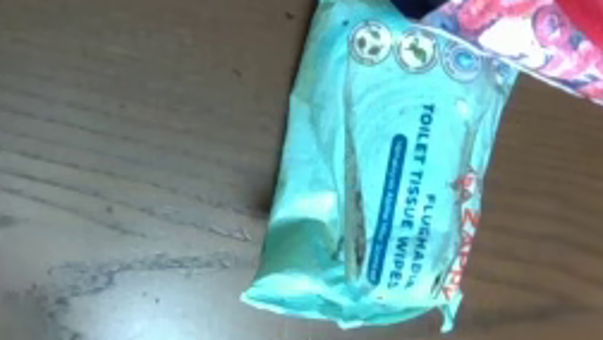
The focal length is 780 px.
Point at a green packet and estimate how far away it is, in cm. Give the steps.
Position in the image: (400, 94)
Endpoints: (288, 128), (485, 167)
Span in the image = sqrt((485 - 288)^2 + (167 - 128)^2) = 201 px
True span: about 6.5 cm
Distance = focal length * true span / span in the image = 780 * 6.5 / 201 = 25.2 cm
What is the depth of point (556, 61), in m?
0.211
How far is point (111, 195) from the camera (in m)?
0.282
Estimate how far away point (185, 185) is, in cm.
28.3
